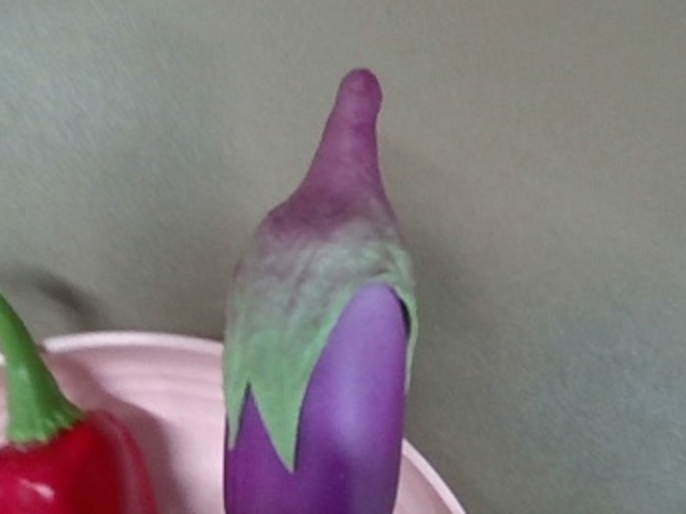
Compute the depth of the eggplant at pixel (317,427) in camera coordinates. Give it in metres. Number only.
0.128

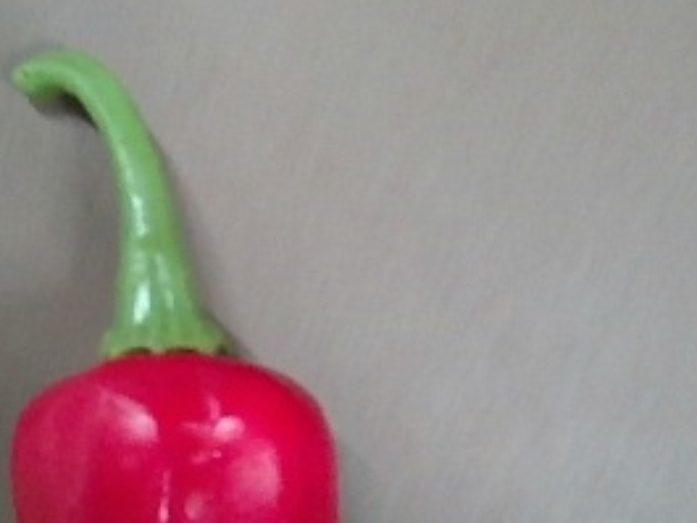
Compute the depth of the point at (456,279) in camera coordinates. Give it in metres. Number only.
0.157

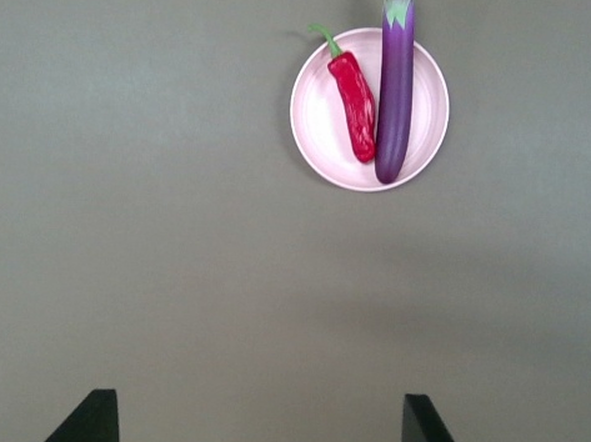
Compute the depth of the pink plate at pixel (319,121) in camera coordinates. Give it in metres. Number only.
0.625

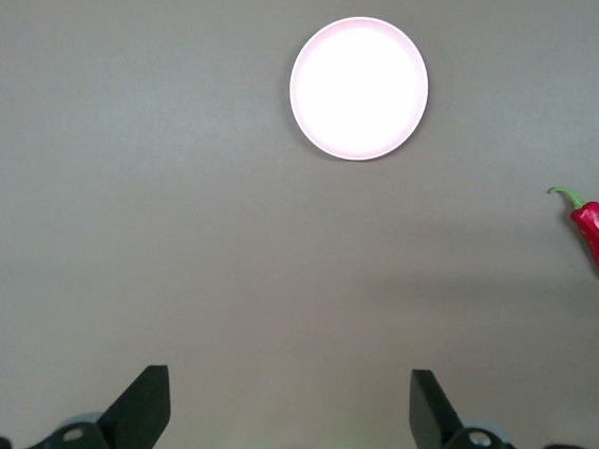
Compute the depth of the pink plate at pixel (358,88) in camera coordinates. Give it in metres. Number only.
0.604

